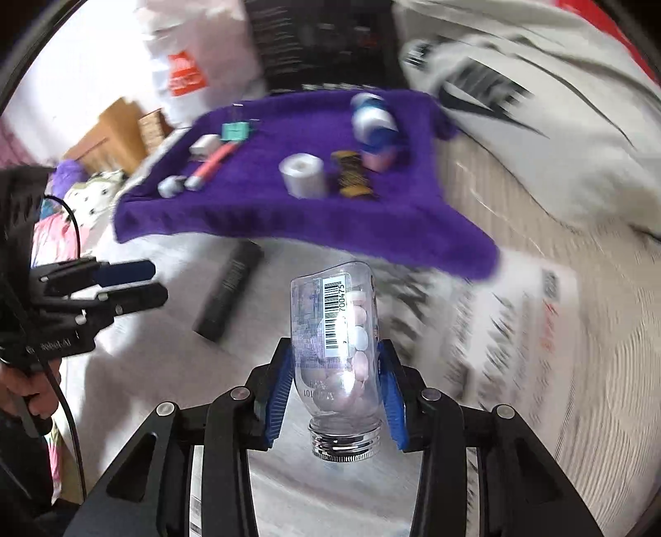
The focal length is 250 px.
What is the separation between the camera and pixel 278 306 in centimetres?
16.8

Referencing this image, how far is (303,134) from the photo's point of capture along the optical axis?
0.844 feet

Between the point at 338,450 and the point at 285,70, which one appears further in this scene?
the point at 285,70

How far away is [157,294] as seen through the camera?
0.120 meters

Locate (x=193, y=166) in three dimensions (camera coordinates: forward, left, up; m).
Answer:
(0.272, 0.187, 0.150)

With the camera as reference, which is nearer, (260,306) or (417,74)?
(260,306)

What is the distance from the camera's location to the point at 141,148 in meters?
0.609

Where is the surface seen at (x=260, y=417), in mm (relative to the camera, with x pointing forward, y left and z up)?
(70, 24, -43)

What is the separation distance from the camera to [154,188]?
243mm

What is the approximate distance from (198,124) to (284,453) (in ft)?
1.367

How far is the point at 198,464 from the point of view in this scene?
11.2 cm

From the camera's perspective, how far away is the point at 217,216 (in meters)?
0.186

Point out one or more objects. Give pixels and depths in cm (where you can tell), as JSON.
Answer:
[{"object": "white roll", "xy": [303, 174], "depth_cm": 17.8}, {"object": "purple towel", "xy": [288, 223], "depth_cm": 17.3}, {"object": "clear pill bottle", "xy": [337, 351]}]

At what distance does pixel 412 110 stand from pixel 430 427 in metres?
0.285

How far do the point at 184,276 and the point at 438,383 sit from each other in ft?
0.694

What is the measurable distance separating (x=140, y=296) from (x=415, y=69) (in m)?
0.363

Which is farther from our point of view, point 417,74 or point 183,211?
point 417,74

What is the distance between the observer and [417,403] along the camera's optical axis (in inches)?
2.85
